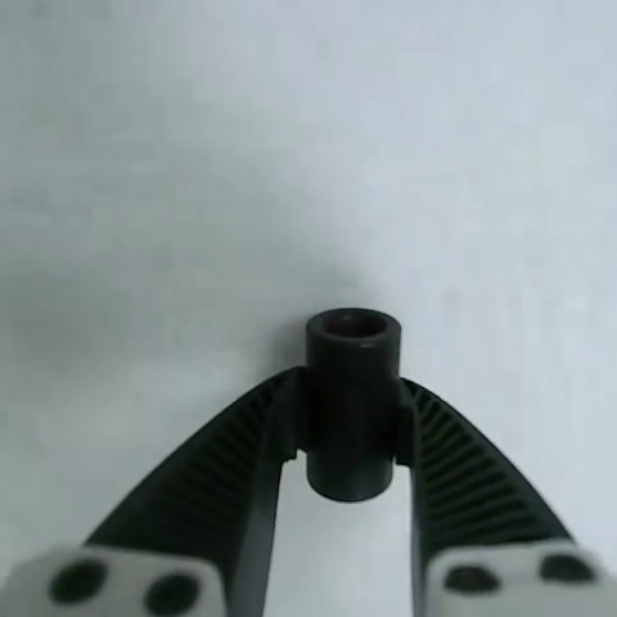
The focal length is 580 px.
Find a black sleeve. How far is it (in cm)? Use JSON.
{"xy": [352, 347], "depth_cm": 11.0}
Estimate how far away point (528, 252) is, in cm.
12.1
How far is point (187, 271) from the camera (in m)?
0.12
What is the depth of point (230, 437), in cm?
10.4
